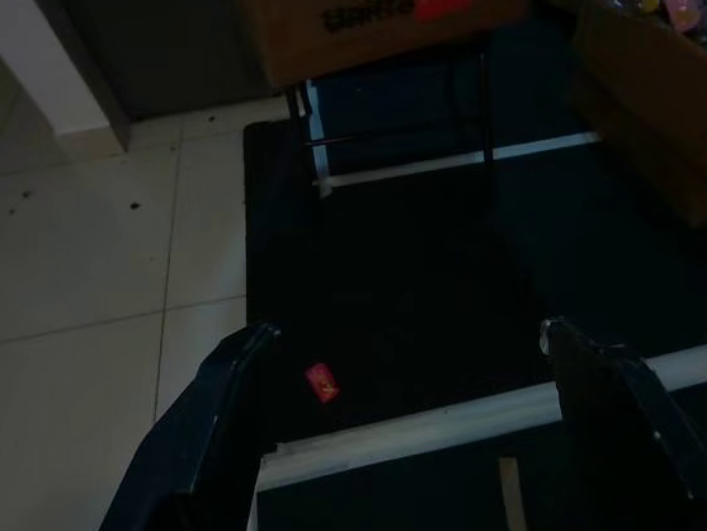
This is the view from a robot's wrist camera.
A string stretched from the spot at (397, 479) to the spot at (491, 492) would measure 14 centimeters.
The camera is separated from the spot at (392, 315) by 97 centimeters.
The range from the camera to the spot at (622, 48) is 97 centimeters.
